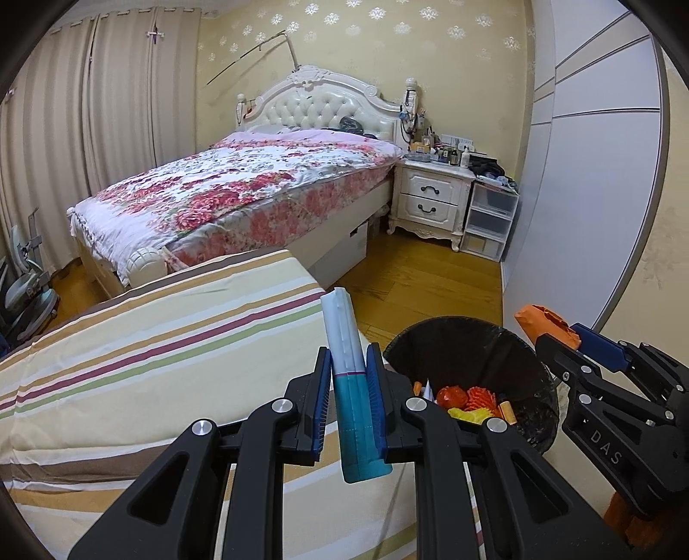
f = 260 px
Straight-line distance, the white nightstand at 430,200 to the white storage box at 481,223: 15.5 inches.
